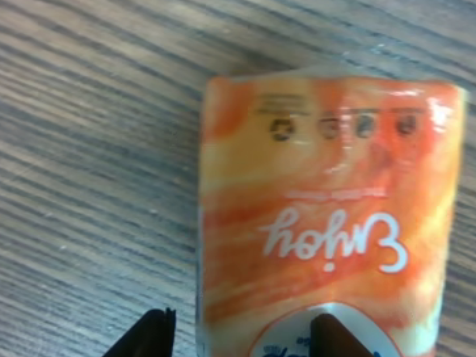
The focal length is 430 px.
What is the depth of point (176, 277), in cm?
11.8
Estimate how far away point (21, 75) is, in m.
0.11
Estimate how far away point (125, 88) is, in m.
0.11
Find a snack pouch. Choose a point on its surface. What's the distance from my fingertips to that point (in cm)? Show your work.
Where the fingertips would meet: pixel (243, 334), depth ≈ 9.5 cm
Snack pouch: pixel (331, 151), depth ≈ 8.5 cm
Ahead = object depth - fingertip depth = 8.5 - 9.5 = -1.0 cm
Right of the fingertips ≈ 1.8 cm
Down from the fingertips ≈ -4.0 cm
Distance = sqrt(ahead^2 + right^2 + down^2) = sqrt((-1.0)^2 + 1.8^2 + (-4.0)^2) = 4.5 cm
